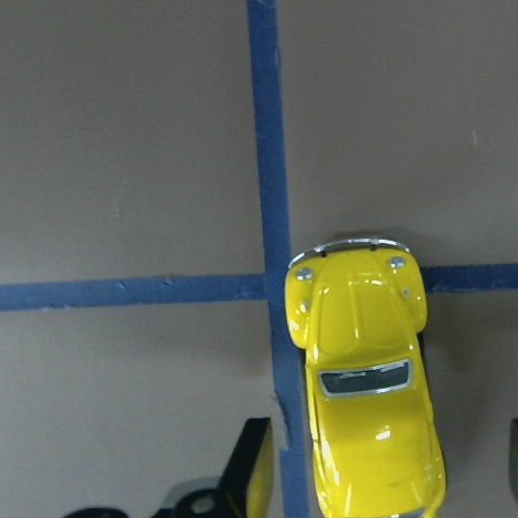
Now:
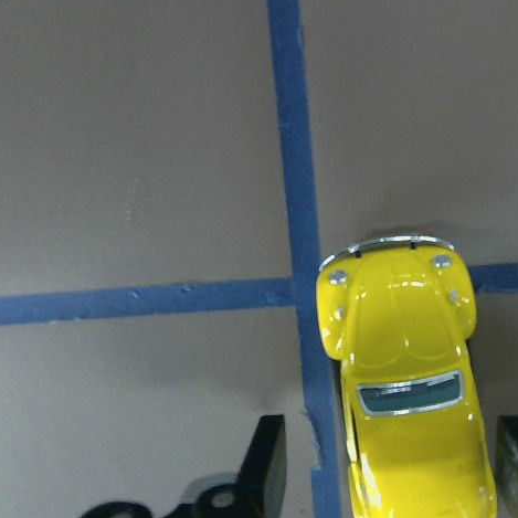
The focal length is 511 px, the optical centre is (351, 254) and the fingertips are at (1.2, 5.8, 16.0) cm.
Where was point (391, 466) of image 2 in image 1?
[347, 444]
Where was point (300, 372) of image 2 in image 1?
[271, 360]
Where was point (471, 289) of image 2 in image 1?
[422, 288]
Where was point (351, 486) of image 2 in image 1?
[315, 464]
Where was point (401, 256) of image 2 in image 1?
[361, 257]
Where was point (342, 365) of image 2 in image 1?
[307, 353]
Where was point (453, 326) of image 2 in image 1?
[405, 320]
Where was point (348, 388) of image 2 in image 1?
[311, 373]
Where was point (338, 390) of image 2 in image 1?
[303, 376]
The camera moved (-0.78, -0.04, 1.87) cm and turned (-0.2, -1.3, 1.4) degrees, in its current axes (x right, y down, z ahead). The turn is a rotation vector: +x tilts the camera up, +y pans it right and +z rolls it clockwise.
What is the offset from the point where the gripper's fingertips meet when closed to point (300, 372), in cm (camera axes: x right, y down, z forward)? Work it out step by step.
Same point in image 1: (271, 360)
Lens distortion: small
Corrected for the turn = (271, 360) rotated by (0.2, 1.3, -1.4) degrees = (285, 360)
Shift in x = 285 - 300 = -15 px
Pixels from centre = 285 - 351 = -66 px
Depth = (focal length * move right - pixels from centre * move ahead) / shift = (511 * (-0.78) - (-66) * 1.87) / (-15) = (-398.58 - (-123.42)) / (-15) = -275.16 / (-15) = 18.3 cm
Right of the camera = (x - centre x) * depth / focal length = (300 - 351) * 18.3 / 511 = -1.8 cm
Down from the camera = (y - centre y) * depth / focal length = (372 - 254) * 18.3 / 511 = 4.2 cm
From the fingertips = (right, down, depth) - fingertips = (-1.8, 4.2, 18.3) - (1.2, 5.8, 16.0) = (-3.0, -1.6, 2.3) cm
Between the fingers? no
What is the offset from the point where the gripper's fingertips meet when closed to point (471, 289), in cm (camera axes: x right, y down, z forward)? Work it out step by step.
Same point in image 1: (422, 288)
Lens distortion: small
Corrected for the turn = (422, 288) rotated by (0.2, 1.3, -1.4) degrees = (435, 284)
Shift in x = 435 - 471 = -36 px
Pixels from centre = 435 - 351 = 84 px
Depth = (focal length * move right - pixels from centre * move ahead) / shift = (511 * (-0.78) - 84 * 1.87) / (-36) = (-398.58 - 157.08) / (-36) = -555.66 / (-36) = 15.4 cm
Right of the camera = (x - centre x) * depth / focal length = (471 - 351) * 15.4 / 511 = 3.6 cm
Down from the camera = (y - centre y) * depth / focal length = (289 - 254) * 15.4 / 511 = 1.1 cm
From the fingertips = (right, down, depth) - fingertips = (3.6, 1.1, 15.4) - (1.2, 5.8, 16.0) = (2.4, -4.7, -0.6) cm
Between the fingers? no
